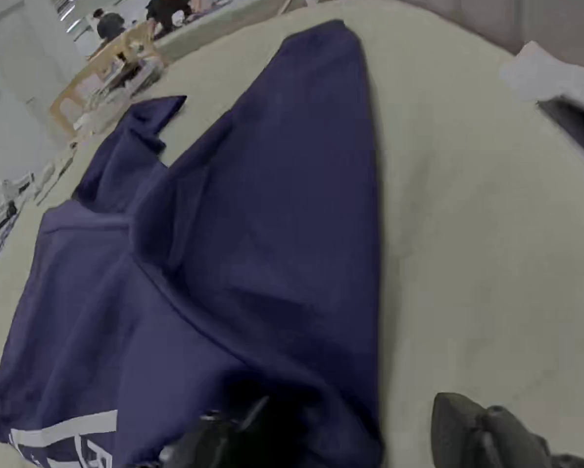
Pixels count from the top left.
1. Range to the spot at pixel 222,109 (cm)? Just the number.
31.0
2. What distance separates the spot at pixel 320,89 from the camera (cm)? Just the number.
26.7
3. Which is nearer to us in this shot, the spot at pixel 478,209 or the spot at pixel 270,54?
spot at pixel 478,209
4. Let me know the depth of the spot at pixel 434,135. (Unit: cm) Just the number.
17.8
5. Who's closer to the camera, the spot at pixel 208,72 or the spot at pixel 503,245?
spot at pixel 503,245
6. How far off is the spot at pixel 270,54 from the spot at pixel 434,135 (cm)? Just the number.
32.9
